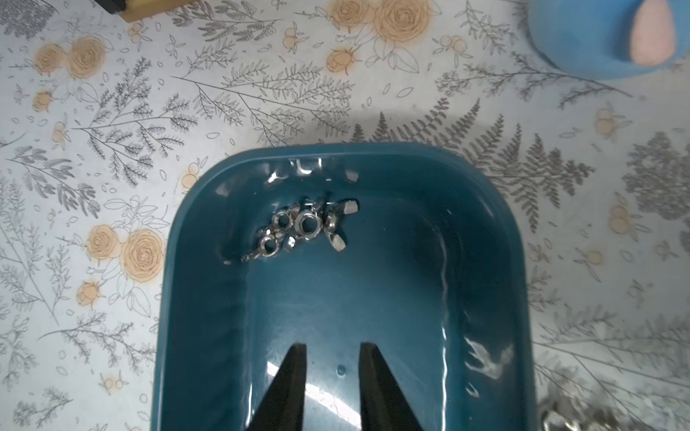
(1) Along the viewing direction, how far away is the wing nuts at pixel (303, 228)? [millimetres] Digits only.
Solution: 182
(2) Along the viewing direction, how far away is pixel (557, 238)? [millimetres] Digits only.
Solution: 173
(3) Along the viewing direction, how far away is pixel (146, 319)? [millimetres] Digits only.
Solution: 192
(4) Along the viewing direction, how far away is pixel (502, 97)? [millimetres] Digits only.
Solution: 185
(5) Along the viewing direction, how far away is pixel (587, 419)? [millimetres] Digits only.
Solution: 161
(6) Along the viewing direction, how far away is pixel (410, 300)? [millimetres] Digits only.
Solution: 173
